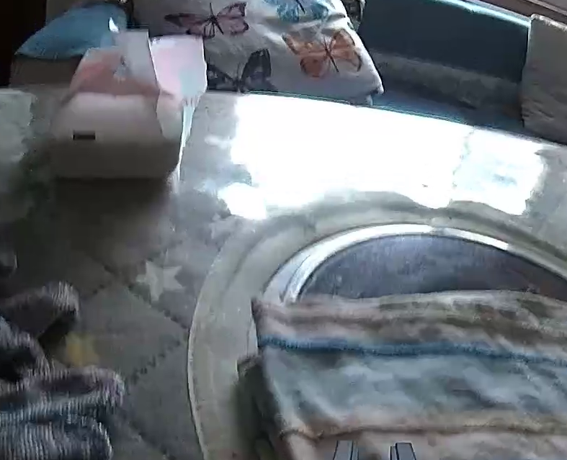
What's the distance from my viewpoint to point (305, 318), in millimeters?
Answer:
224 mm
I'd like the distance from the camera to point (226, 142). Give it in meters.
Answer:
0.422 m
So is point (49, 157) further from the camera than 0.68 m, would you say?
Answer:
no
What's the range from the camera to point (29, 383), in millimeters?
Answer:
187 mm
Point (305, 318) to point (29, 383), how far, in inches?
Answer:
4.6 in
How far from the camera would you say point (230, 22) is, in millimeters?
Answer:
1403 mm
